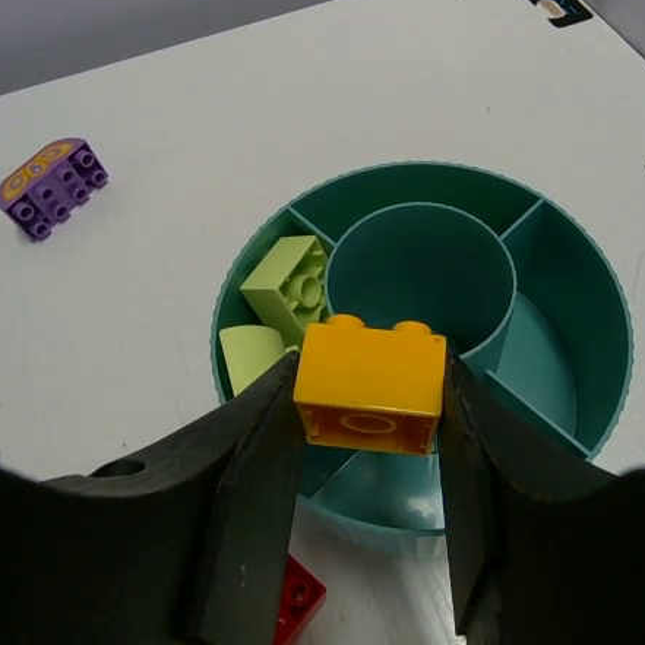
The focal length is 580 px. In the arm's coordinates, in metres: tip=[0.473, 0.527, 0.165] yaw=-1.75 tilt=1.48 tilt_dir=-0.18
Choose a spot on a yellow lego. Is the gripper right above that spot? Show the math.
Yellow lego: pixel (369, 382)
Spot straight below the gripper: (372, 366)
Offset right in the image ≈ 0.001 m
Offset up in the image ≈ -0.015 m
Image right, in the arm's axes = (cos(yaw), sin(yaw)) = (cos(-1.75), sin(-1.75)) = (-0.178, -0.984)
Image up, in the arm's axes = (-sin(yaw), cos(yaw)) = (0.984, -0.178)
Move = offset right × image right + offset up × image up = 0.001 × (-0.178, -0.984) + (-0.015) × (0.984, -0.178) = (-0.015, 0.002) m
Goal = tip + move = (0.473, 0.527) + (-0.015, 0.002) = (0.458, 0.529) m
Distance to move = √((-0.015)² + 0.002²) = 0.015 m
Lined up (within 0.02 m)? 0.015 < 0.02, so yes
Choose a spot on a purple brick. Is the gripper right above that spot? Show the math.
Purple brick: pixel (56, 180)
Spot straight below the gripper: (372, 366)
Offset right in the image ≈ -0.199 m
Offset up in the image ≈ 0.180 m
Image right, in the arm's axes = (cos(yaw), sin(yaw)) = (cos(-1.75), sin(-1.75)) = (-0.178, -0.984)
Image up, in the arm's axes = (-sin(yaw), cos(yaw)) = (0.984, -0.178)
Move = offset right × image right + offset up × image up = -0.199 × (-0.178, -0.984) + 0.180 × (0.984, -0.178) = (0.213, 0.164) m
Goal = tip + move = (0.473, 0.527) + (0.213, 0.164) = (0.686, 0.691) m
Distance to move = √(0.213² + 0.164²) = 0.269 m
Lined up (within 0.02 m)? 0.269 ≥ 0.02, so no
